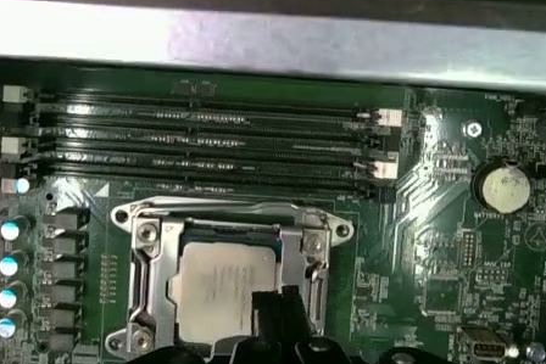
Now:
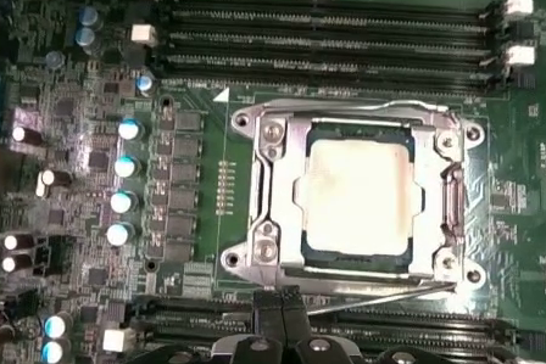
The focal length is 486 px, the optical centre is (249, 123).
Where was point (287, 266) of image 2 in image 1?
hidden
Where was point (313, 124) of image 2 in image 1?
[186, 226]
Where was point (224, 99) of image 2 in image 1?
[105, 194]
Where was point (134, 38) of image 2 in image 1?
[4, 151]
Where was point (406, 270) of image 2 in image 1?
hidden
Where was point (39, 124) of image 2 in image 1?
out of view
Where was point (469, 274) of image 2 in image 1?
hidden
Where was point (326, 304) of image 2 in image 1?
out of view
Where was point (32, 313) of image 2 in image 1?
out of view
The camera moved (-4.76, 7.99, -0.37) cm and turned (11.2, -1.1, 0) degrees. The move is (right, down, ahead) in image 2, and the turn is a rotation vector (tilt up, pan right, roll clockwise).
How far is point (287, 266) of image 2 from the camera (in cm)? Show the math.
In image 1: hidden, so can't triangulate
Depth ≈ 18.3 cm
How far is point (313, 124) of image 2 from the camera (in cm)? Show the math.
In image 1: (186, 226)
Lens distortion: small
Corrected for the turn = (186, 226) rotated by (-11.2, 1.1, 0) degrees = (192, 331)
Shift in y = 331 - 124 = 207 px
Pixels from centre = 331 - 123 = 208 px
Depth = (focal length × move down - pixels from centre × move ahead) / shift = (486 × 7.99 - 208 × (-0.37)) / 207 = (3883.14 - (-76.96)) / 207 = 3960.1 / 207 = 19.1 cm
